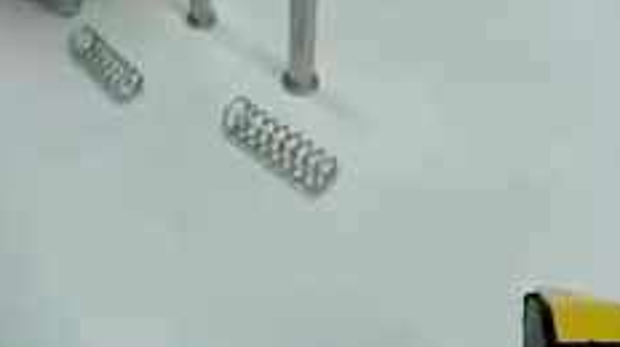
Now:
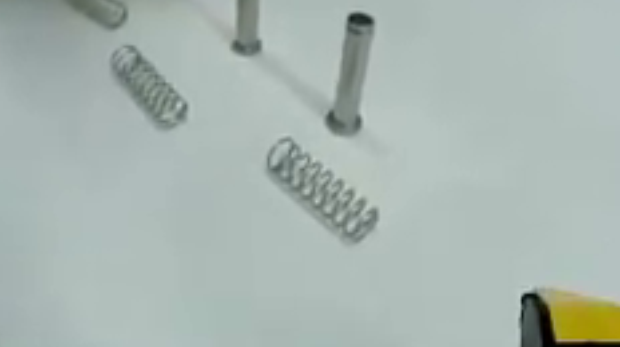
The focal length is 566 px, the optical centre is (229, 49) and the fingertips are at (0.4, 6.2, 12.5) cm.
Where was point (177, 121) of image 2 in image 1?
[134, 94]
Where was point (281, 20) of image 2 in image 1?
out of view
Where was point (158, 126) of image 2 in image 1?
[116, 101]
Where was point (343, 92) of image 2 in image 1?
[296, 50]
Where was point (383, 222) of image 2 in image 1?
[344, 174]
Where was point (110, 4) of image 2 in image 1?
out of view
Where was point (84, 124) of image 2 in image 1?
[44, 105]
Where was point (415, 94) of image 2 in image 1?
[377, 56]
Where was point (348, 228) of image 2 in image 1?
[308, 182]
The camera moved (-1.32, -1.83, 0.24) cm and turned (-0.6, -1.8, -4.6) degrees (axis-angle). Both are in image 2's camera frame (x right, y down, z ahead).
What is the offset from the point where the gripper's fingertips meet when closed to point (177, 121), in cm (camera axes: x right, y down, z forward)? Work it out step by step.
In image 1: (134, 94)
Lens distortion: small
Corrected for the turn = (134, 94) rotated by (0.6, 1.8, 4.6) degrees = (149, 81)
Shift in y = 81 − 121 = -40 px
Pixels from centre = 81 − 49 = 32 px
Depth = (focal length × move down − pixels from centre × move ahead) ÷ shift = (566 × (-1.83) − 32 × 0.24) ÷ (-40) = (-1035.78 − 7.68) ÷ (-40) = -1043.46 ÷ (-40) = 26.1 cm
Right of the camera = (x − centre x) × depth ÷ focal length = (177 − 229) × 26.1 ÷ 566 = -2.4 cm
Down from the camera = (y − centre y) × depth ÷ focal length = (121 − 49) × 26.1 ÷ 566 = 3.3 cm
From the fingertips = (right, down, depth) − fingertips = (-2.4, 3.3, 26.1) − (0.4, 6.2, 12.5) = (-2.8, -2.9, 13.6) cm
Between the fingers? no
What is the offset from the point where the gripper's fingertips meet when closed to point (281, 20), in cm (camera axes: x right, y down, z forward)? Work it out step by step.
In image 1: out of view, so can't triangulate
Depth by eye ≈ 33.2 cm
Right of the camera = (x − centre x) × depth ÷ focal length = (281 − 229) × 33.2 ÷ 566 = 3.1 cm
Down from the camera = (y − centre y) × depth ÷ focal length = (20 − 49) × 33.2 ÷ 566 = -1.7 cm
From the fingertips = (right, down, depth) − fingertips = (3.1, -1.7, 33.2) − (0.4, 6.2, 12.5) = (2.7, -7.9, 20.7) cm
Between the fingers? no
